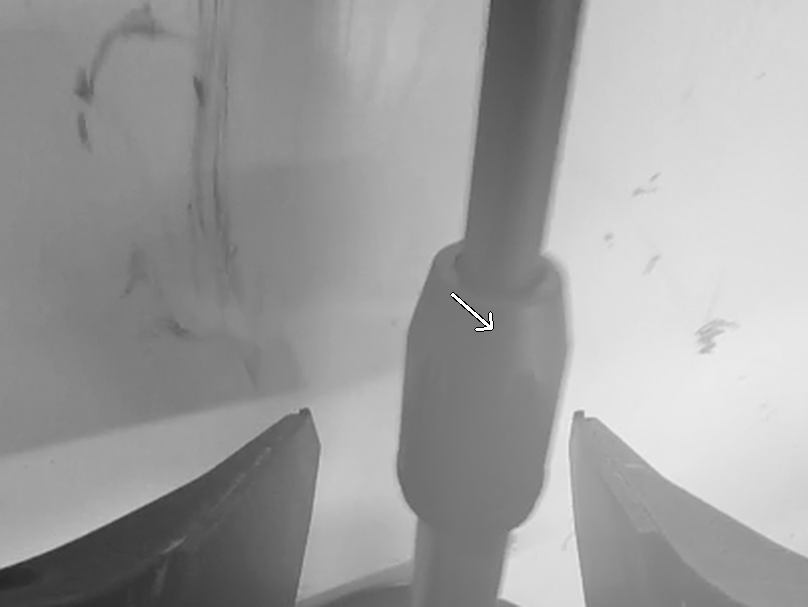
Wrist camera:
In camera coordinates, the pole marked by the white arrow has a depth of 0.101 m.
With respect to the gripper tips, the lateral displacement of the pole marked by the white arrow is 0.008 m to the right.
